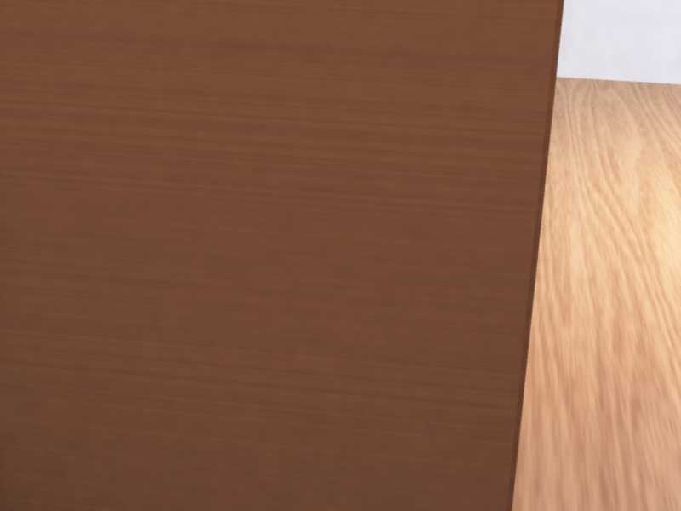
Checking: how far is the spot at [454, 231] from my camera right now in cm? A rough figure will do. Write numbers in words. Forty-four centimetres
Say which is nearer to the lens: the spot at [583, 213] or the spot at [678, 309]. The spot at [678, 309]
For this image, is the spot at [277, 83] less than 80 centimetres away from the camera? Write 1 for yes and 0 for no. 1
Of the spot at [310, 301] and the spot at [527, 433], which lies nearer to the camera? The spot at [310, 301]
